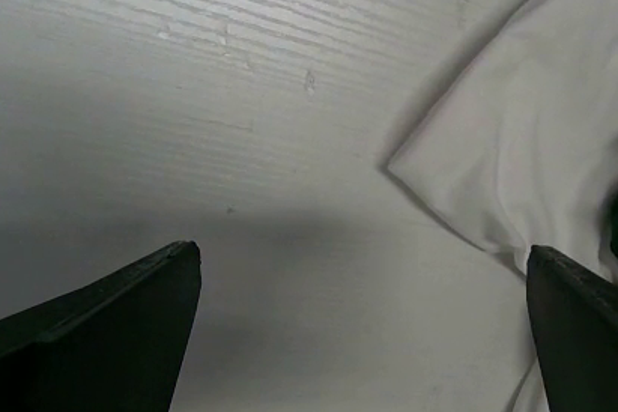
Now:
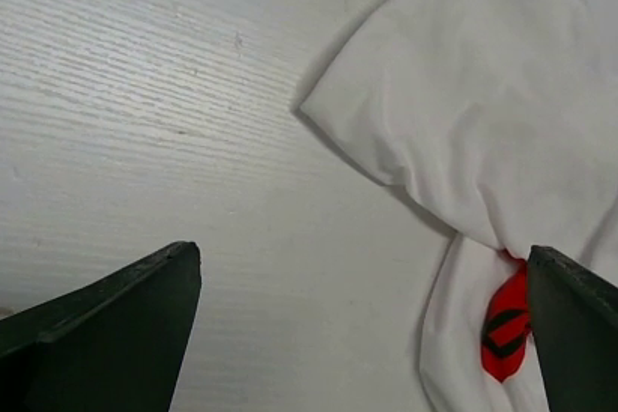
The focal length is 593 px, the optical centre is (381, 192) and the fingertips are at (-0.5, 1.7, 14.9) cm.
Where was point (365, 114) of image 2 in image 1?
[474, 180]
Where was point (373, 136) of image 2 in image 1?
[482, 208]
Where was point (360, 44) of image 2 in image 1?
[475, 83]
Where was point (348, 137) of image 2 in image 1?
[449, 208]
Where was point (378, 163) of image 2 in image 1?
[484, 232]
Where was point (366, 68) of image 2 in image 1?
[481, 116]
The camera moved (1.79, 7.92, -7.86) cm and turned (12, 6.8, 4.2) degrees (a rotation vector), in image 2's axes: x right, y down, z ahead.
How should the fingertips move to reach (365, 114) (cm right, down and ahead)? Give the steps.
Same point in image 1: (474, 180)
Lens distortion: small
Without the rotation = (474, 180) rotated by (-12, -6.8, -4.2) degrees = (407, 301)
Disparity in y = 301 − 114 = 187 px
Pixels from centre = 301 − 192 = 109 px
Depth = (focal length × move down − pixels from centre × move ahead) / disparity = (593 × 7.92 − 109 × (-7.86)) / 187 = (4696.56 − (-856.74)) / 187 = 5553.3 / 187 = 29.7 cm
Right of the camera = (x − centre x) × depth / focal length = (365 − 381) × 29.7 / 593 = -0.8 cm
Down from the camera = (y − centre y) × depth / focal length = (114 − 192) × 29.7 / 593 = -3.9 cm
Offset = (right, down, depth) − fingertips = (-0.8, -3.9, 29.7) − (-0.5, 1.7, 14.9) = (-0.3, -5.6, 14.8) cm
Is that point where the fingertips would close? no
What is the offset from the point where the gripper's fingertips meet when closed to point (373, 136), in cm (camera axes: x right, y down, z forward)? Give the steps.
Same point in image 1: (482, 208)
Lens distortion: small
Without the rotation = (482, 208) rotated by (-12, -6.8, -4.2) degrees = (418, 329)
Disparity in y = 329 − 136 = 193 px
Pixels from centre = 329 − 192 = 137 px
Depth = (focal length × move down − pixels from centre × move ahead) / disparity = (593 × 7.92 − 137 × (-7.86)) / 193 = (4696.56 − (-1076.82)) / 193 = 5773.38 / 193 = 29.9 cm
Right of the camera = (x − centre x) × depth / focal length = (373 − 381) × 29.9 / 593 = -0.4 cm
Down from the camera = (y − centre y) × depth / focal length = (136 − 192) × 29.9 / 593 = -2.8 cm
Offset = (right, down, depth) − fingertips = (-0.4, -2.8, 29.9) − (-0.5, 1.7, 14.9) = (0.1, -4.5, 15.0) cm
Is that point where the fingertips would close? no
